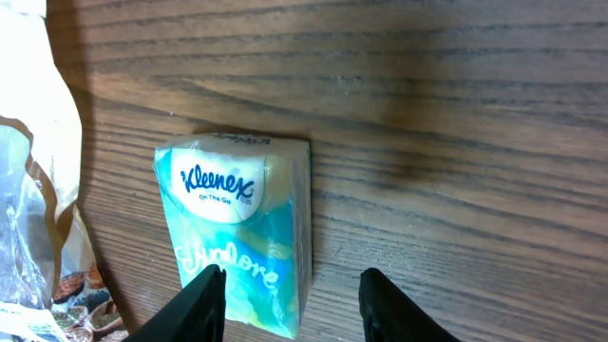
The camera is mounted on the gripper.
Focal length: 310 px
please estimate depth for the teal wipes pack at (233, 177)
10.0 cm from the camera.

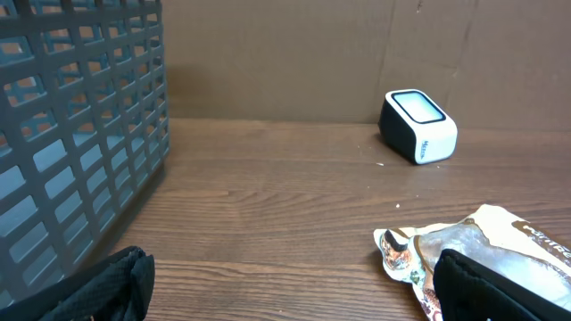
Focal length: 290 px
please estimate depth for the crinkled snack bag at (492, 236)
29.7 cm from the camera.

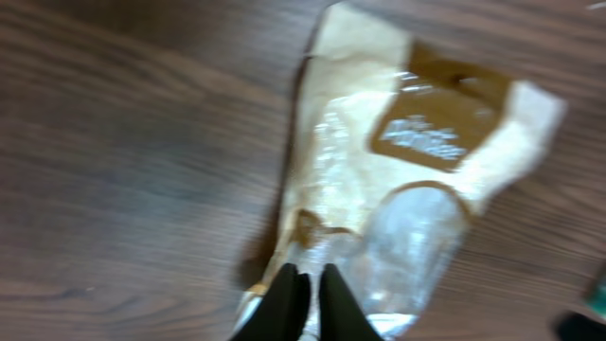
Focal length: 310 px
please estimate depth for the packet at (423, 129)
16.3 cm from the camera.

